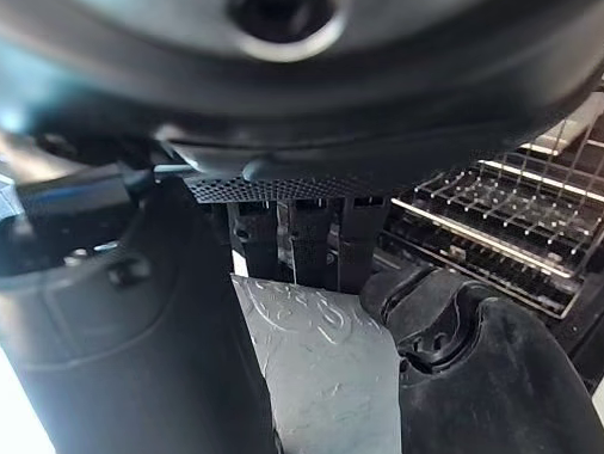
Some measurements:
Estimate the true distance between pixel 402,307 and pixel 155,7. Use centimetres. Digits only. 7.8
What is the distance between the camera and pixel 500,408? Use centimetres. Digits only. 6.7
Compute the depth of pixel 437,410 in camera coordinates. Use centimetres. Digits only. 6.9
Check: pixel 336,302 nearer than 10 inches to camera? yes
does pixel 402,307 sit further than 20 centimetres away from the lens no
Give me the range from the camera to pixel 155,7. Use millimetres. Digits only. 41
